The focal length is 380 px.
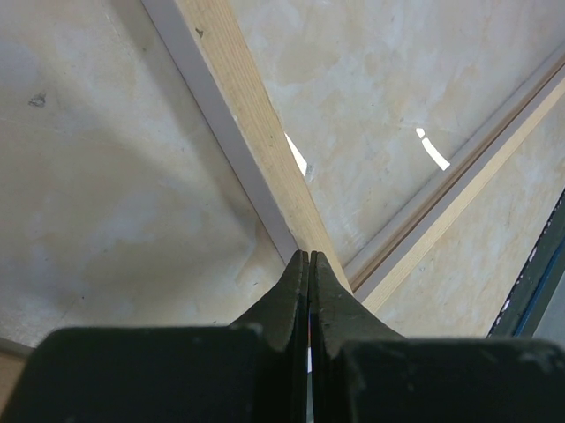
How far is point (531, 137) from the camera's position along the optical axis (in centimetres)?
30.7

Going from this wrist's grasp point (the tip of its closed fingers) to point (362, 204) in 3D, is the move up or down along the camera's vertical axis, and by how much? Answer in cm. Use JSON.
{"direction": "up", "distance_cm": 2.3}

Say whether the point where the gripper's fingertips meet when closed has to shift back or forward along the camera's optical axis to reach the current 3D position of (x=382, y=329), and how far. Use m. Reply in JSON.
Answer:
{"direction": "back", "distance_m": 0.073}

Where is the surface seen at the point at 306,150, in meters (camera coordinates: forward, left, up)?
(0.166, -0.011, 0.027)

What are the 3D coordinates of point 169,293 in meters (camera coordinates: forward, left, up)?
(0.145, 0.042, -0.031)

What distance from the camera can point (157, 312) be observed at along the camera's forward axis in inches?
5.65

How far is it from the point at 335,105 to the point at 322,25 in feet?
0.109

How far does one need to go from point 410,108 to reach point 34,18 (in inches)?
6.51

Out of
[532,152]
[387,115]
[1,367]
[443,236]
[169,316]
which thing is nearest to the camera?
[1,367]

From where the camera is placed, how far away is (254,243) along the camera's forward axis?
16.2 centimetres

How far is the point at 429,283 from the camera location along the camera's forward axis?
0.264 meters

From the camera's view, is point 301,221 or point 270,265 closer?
point 301,221

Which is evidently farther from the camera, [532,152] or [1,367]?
[532,152]

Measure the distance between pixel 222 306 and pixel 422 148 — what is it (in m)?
0.142

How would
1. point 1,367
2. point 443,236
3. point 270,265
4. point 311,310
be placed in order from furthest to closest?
1. point 443,236
2. point 270,265
3. point 1,367
4. point 311,310

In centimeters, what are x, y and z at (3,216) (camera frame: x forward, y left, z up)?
(10.9, 7.6, -0.1)

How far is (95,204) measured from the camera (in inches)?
4.79

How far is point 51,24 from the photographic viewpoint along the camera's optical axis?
0.341 feet

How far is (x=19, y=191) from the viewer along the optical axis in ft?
0.359

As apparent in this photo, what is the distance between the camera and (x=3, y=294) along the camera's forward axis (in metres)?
0.113

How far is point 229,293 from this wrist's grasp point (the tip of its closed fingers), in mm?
38

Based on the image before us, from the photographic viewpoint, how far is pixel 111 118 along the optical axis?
0.387ft

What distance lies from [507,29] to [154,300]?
269mm

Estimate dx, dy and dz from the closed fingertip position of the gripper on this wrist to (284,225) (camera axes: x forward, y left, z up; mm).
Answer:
(2, 10, 14)

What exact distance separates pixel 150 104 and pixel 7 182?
0.045 meters

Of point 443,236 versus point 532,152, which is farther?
point 532,152
